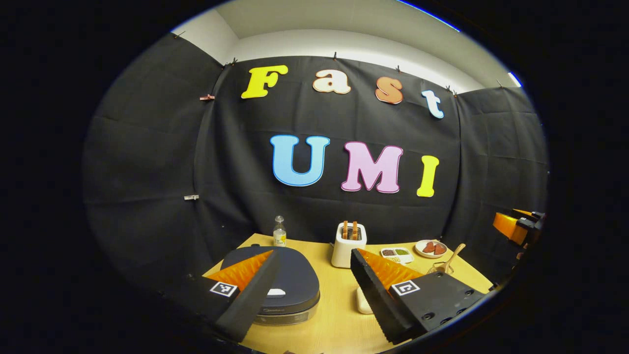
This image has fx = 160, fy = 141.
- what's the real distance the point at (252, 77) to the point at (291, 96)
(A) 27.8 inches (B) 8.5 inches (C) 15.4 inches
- C
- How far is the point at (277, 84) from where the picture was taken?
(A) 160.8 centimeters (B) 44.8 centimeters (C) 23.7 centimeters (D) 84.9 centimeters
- D
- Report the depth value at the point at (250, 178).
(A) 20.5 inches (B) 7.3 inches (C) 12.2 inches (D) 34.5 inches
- D
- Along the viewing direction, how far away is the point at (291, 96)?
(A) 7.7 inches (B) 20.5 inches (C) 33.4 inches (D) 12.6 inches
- C
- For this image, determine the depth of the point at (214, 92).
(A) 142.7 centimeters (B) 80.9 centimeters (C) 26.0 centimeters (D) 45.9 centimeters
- B
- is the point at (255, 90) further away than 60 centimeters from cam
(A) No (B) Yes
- B
